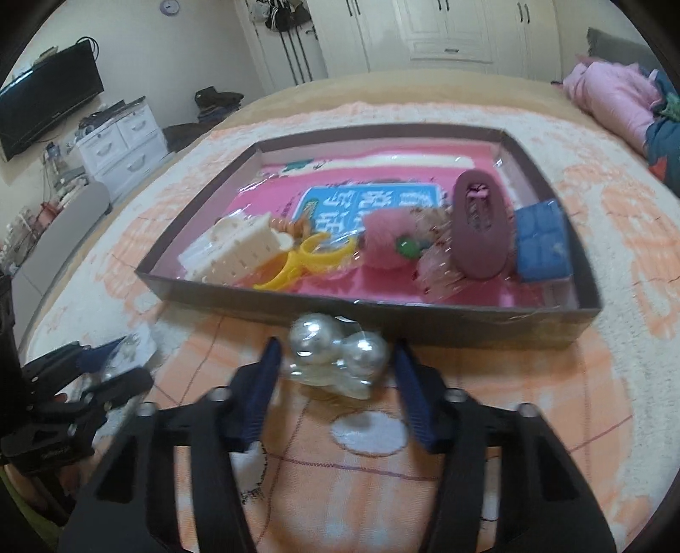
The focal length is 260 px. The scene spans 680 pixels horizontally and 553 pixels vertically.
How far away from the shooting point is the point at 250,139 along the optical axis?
0.444 metres

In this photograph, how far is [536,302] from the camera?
0.387 feet

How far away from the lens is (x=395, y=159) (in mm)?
253

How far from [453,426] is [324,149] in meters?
0.299

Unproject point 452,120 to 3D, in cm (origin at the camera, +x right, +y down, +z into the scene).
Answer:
(16.9, -23.4, 30.5)

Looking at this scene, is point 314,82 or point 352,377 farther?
point 314,82

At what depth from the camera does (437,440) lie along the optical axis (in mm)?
61

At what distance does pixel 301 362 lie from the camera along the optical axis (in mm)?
105

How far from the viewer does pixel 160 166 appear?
3.883 ft

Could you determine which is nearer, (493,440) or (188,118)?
(493,440)

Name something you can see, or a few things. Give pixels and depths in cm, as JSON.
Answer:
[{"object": "pearl packet", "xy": [336, 357], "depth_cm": 10.4}]

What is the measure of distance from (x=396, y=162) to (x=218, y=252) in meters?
0.197

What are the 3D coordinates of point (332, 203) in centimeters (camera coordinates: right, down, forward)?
(-0.5, -6.4, 21.5)

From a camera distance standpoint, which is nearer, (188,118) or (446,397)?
(446,397)

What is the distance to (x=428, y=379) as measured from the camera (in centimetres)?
8.7

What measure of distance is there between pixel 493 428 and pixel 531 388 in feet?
0.179

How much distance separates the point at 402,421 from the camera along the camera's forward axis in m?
0.102

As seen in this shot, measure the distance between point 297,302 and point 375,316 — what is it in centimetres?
3.5
